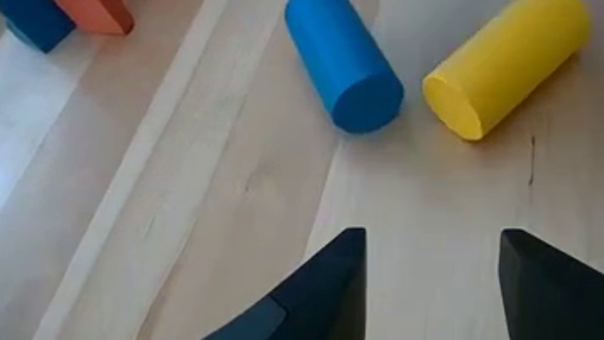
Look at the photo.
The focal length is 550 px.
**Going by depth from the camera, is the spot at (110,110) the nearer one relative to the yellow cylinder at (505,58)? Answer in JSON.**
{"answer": false}

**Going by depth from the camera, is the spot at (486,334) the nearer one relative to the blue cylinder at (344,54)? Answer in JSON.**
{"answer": true}

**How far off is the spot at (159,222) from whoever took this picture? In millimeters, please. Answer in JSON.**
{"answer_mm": 222}

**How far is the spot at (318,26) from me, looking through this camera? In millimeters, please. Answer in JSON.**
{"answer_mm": 214}

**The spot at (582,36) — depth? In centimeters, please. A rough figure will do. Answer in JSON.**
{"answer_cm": 19}

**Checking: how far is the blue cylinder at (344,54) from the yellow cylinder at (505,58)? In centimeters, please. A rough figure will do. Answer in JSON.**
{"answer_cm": 6}

